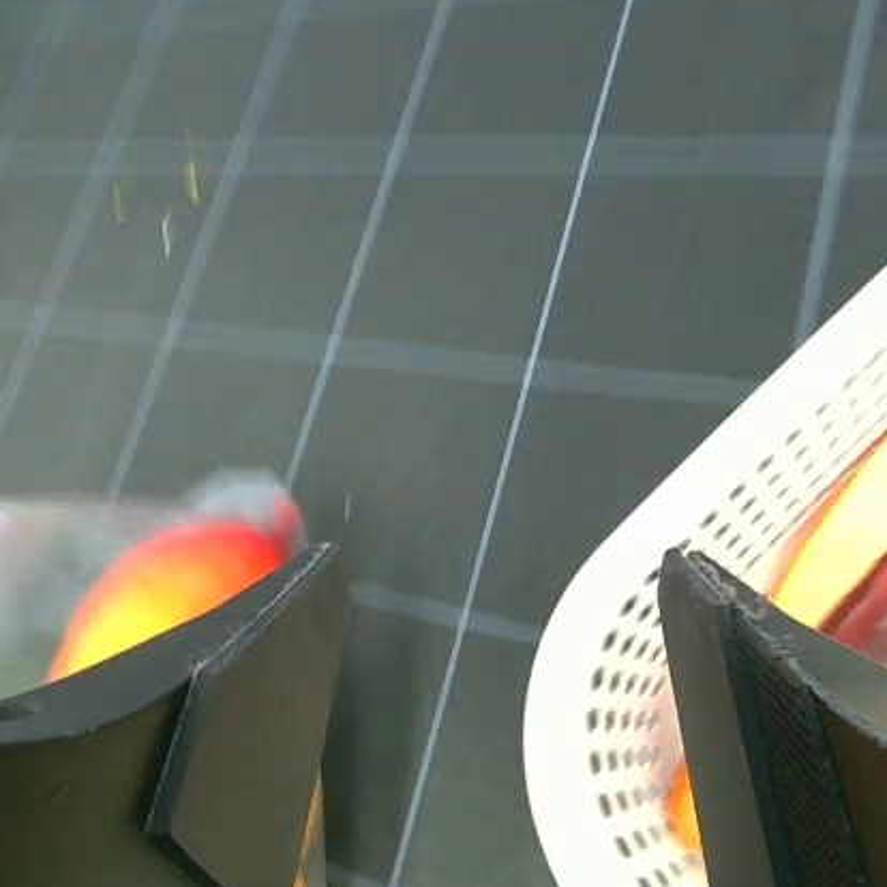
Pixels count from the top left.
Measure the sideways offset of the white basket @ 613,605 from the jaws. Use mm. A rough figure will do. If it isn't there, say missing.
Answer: 29 mm to the right
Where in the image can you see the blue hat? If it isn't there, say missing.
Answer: missing
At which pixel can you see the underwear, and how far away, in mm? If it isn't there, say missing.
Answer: missing
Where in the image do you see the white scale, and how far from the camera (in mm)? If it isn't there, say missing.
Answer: missing
